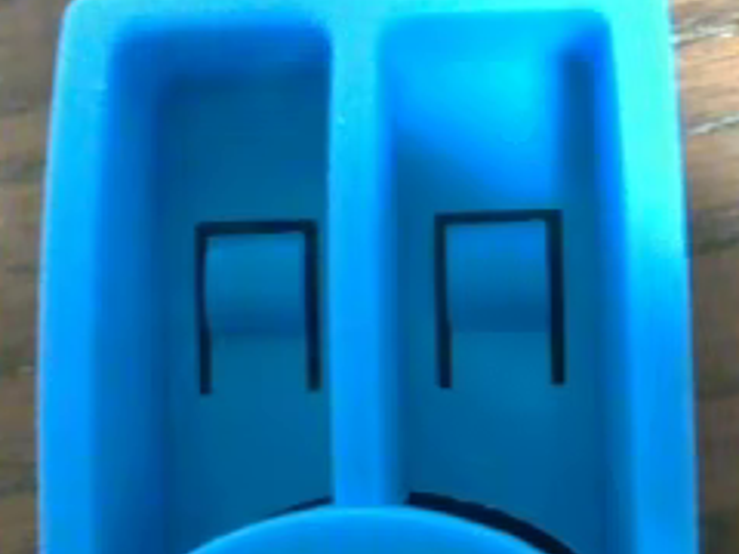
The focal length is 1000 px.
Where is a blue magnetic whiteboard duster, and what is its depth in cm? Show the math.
Pixel: (371, 450)
Edge pixels: (42, 481), (694, 464)
Apparent size = √((694 - 42)² + (481 - 464)²) = 652 px
True size ≈ 5.1 cm
Depth = focal length · true size / apparent size = 1000 · 5.1 / 652 = 7.8 cm
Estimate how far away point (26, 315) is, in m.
0.11
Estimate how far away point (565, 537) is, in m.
0.08
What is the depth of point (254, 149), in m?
0.09
